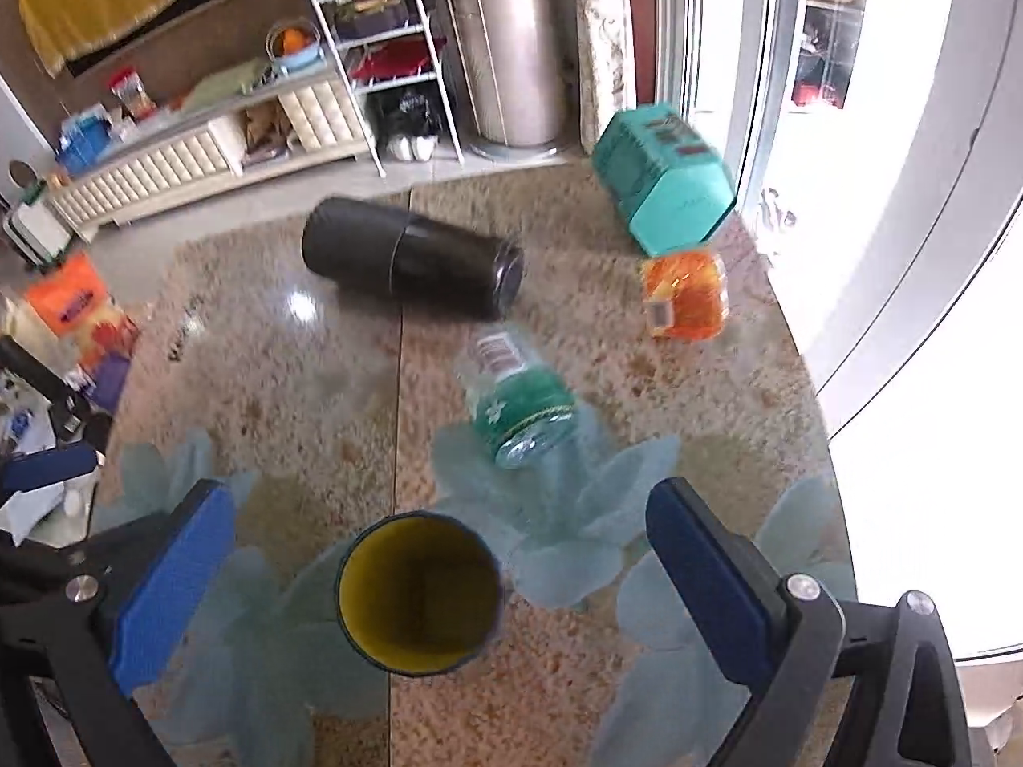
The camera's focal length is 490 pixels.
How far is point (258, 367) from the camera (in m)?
0.426
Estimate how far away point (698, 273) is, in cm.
30.1
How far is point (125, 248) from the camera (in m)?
2.263
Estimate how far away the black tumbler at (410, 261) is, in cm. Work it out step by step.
Actual span ≈ 7.3 cm
Edge pixels: (397, 304), (424, 215)
Span in the image = √((424 − 397)² + (304 − 215)²) = 93 px
Depth = focal length × actual span ÷ span in the image = 490 × 7.3 ÷ 93 = 38.5 cm
